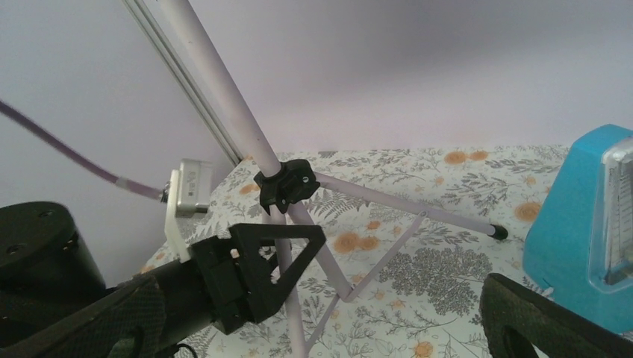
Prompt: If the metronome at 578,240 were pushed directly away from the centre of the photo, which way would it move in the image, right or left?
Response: right

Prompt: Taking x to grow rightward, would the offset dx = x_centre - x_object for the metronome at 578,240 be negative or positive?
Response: negative

